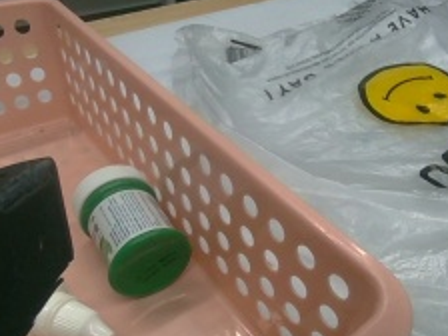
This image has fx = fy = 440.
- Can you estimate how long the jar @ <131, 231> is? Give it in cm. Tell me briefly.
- 6.8 centimetres end to end.
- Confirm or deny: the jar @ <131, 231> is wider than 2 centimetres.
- Yep
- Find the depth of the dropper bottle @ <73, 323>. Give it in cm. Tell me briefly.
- Looks like 17.2 centimetres.
